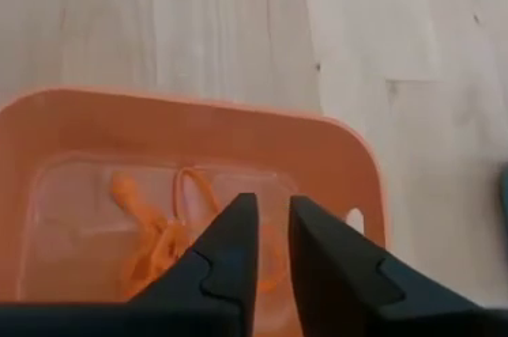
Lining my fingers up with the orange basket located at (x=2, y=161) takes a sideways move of 3.7 inches left.
